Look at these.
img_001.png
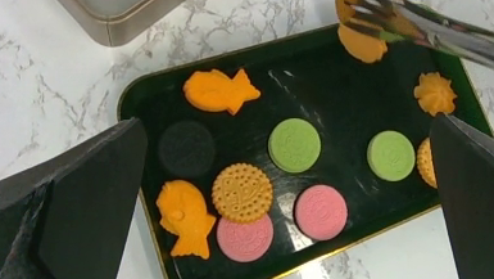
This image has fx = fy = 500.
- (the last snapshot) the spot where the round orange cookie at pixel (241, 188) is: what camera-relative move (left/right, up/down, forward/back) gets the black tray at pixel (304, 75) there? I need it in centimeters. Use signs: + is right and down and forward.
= (-5.1, 8.8, -5.8)
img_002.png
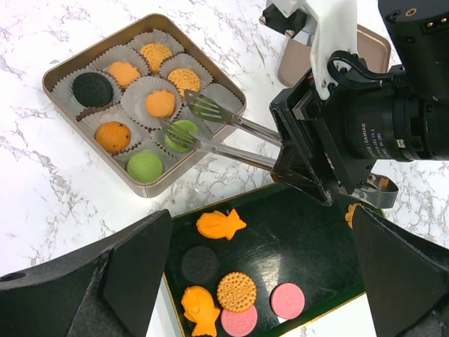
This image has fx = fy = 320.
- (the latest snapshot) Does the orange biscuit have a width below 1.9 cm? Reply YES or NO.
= NO
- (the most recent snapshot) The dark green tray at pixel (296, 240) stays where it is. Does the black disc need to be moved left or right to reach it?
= right
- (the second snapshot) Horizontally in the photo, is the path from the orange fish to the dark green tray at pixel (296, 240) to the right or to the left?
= right
